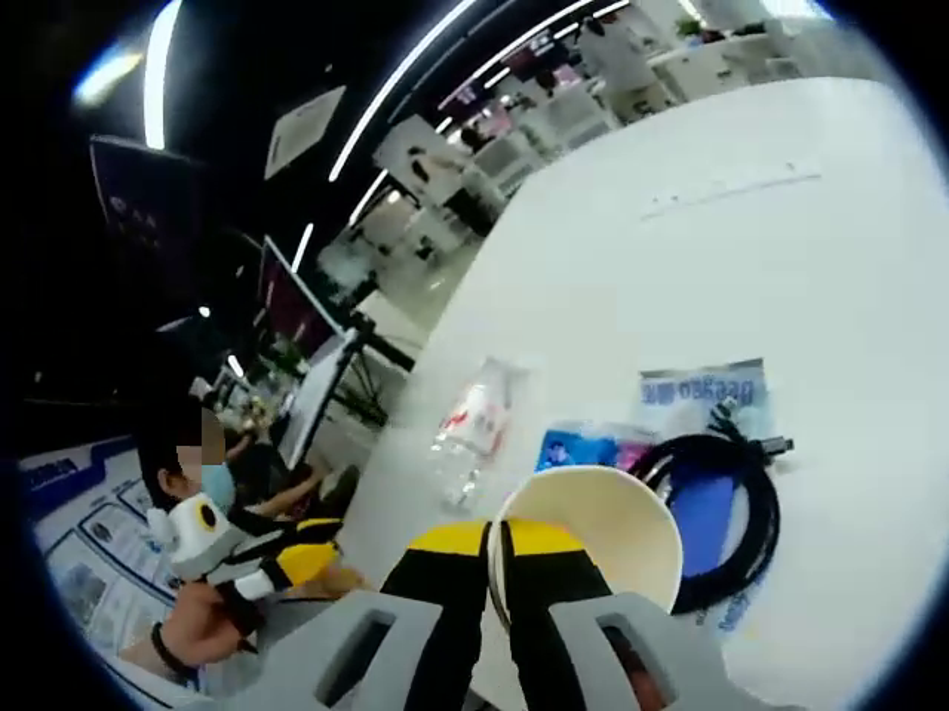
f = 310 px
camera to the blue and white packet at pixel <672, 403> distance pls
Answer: 19.5 cm
